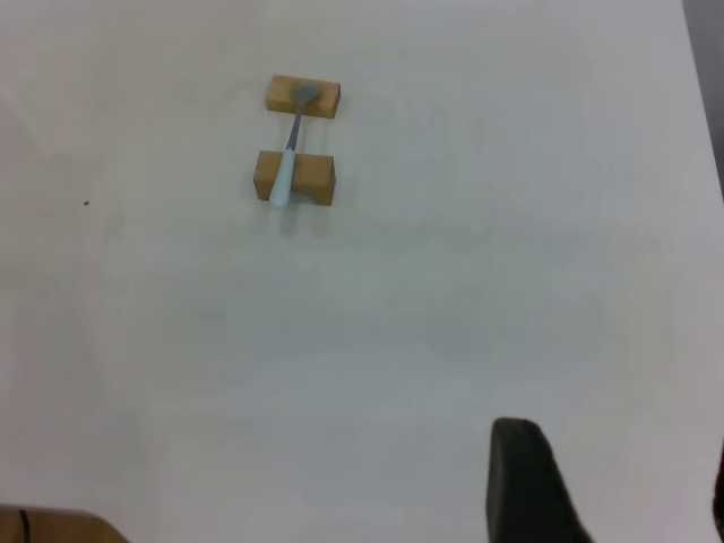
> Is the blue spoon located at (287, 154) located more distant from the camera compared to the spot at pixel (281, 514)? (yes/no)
yes
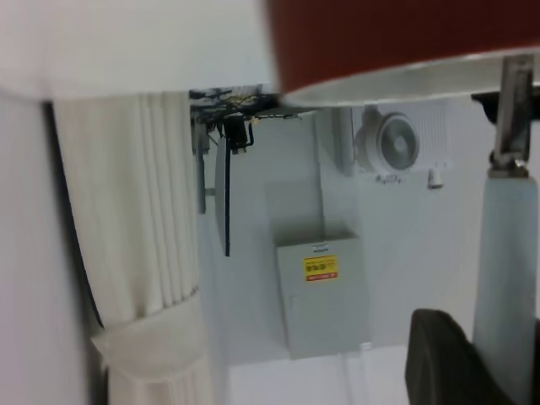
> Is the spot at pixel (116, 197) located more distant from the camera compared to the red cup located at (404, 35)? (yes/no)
yes
